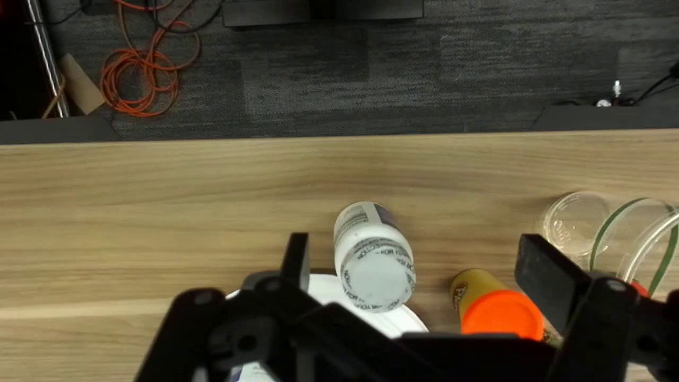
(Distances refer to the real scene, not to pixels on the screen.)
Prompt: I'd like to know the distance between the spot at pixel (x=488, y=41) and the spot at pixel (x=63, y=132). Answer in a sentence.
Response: The segment joining the spot at pixel (x=488, y=41) and the spot at pixel (x=63, y=132) has a length of 135.2 cm.

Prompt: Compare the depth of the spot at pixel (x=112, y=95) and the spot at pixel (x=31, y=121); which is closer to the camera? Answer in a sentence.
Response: Looking at the spot at pixel (x=112, y=95) and the spot at pixel (x=31, y=121), what sits nearer the lens is the spot at pixel (x=31, y=121).

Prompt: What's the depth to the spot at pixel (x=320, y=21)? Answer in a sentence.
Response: The picture puts the spot at pixel (x=320, y=21) at a depth of 125.7 cm.

